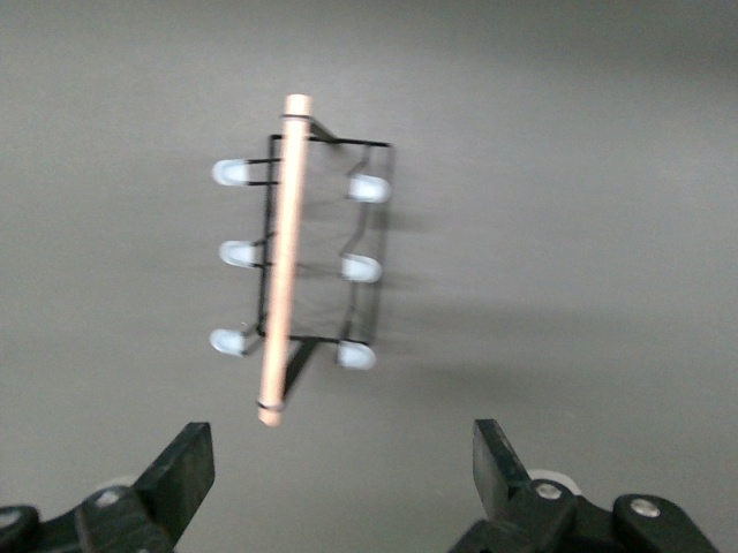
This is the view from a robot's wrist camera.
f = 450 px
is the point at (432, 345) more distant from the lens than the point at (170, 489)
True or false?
true

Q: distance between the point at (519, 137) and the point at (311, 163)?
22.4 centimeters

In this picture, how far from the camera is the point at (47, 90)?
48.8 centimeters

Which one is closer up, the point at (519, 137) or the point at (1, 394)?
the point at (519, 137)

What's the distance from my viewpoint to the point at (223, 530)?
57.6 centimeters

